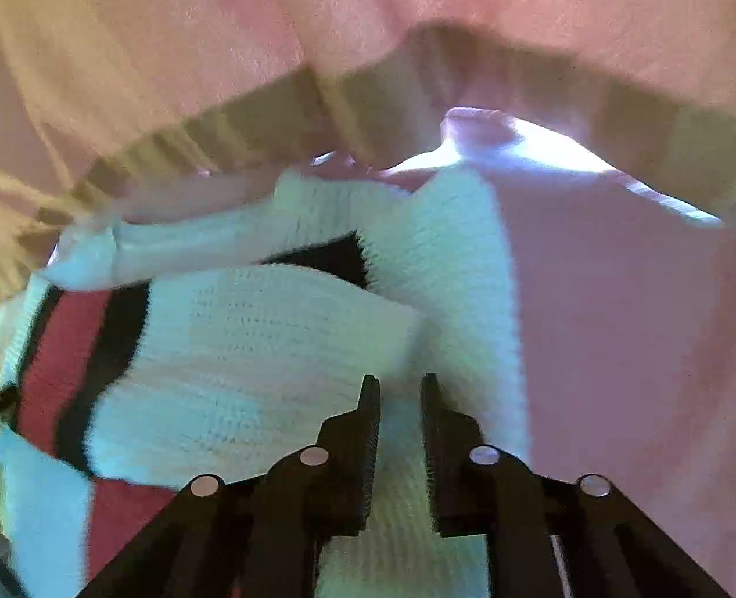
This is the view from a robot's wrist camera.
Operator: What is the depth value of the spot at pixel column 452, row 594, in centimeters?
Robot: 7.6 centimeters
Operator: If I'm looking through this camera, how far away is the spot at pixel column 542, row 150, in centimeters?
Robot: 18.5 centimeters
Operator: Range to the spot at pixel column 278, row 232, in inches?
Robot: 7.8 inches
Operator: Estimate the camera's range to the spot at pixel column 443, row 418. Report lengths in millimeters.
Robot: 91 millimeters
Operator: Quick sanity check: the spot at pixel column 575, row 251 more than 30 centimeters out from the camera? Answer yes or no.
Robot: No
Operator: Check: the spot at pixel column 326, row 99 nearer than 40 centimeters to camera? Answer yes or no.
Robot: Yes
